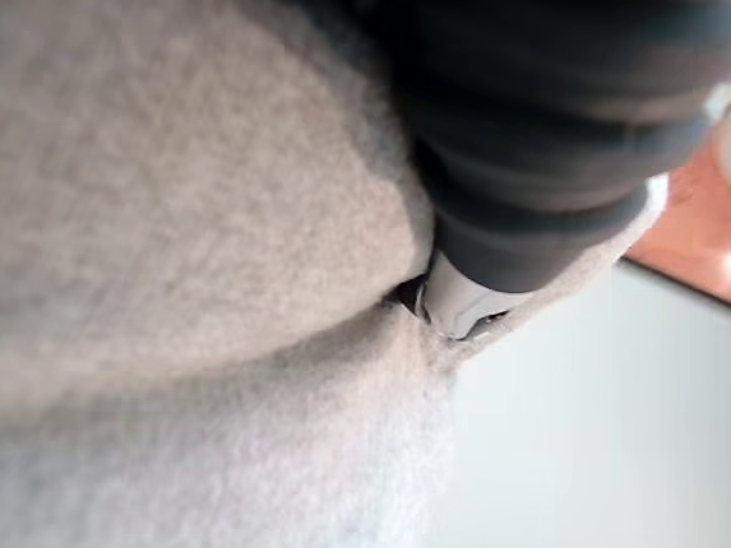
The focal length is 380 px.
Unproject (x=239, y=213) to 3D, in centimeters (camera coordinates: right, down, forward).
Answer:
(-2.0, -0.9, 6.1)

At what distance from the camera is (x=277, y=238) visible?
67 mm

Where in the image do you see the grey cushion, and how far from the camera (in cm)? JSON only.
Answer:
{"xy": [151, 218], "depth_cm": 5.4}

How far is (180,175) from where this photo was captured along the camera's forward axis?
54 millimetres

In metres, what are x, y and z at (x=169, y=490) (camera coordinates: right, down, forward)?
(-0.033, 0.036, 0.065)

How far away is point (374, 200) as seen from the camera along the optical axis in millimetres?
75

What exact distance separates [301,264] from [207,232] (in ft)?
0.061

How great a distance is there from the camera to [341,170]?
6.8 centimetres

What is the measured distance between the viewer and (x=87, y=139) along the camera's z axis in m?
0.047

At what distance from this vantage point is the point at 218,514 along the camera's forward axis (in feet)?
0.237

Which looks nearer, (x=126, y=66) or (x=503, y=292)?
(x=126, y=66)

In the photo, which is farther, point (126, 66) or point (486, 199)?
point (486, 199)

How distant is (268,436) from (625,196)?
0.083 meters

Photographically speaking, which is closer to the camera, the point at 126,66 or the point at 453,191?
the point at 126,66

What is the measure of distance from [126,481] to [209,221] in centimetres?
4.3

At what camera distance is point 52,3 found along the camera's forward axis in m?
0.041

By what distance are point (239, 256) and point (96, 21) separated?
0.033 metres

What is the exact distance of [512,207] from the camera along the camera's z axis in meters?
0.068
